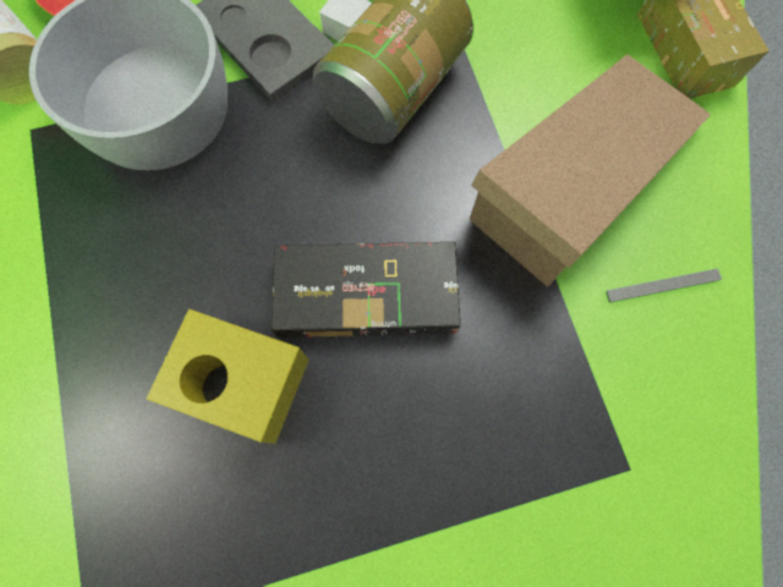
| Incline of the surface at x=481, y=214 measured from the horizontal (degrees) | 90 |
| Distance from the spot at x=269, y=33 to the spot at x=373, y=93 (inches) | 5.6 |
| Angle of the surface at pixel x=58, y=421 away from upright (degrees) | 88 |
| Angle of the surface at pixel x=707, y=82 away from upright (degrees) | 0 |
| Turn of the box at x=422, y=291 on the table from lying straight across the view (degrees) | 1 |
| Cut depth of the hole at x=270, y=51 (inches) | 0.3 |
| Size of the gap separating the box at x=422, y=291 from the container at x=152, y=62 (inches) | 4.1 |
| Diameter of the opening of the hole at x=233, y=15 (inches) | 0.8 |
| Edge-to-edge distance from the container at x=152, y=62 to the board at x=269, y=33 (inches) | 0.5 |
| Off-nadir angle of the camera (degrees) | 17 |
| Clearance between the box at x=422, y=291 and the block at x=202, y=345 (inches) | 0.3 |
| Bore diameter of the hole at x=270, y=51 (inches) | 1.3 |
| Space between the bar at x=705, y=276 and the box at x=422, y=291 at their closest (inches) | 4.3 |
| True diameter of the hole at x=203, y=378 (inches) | 1.2 |
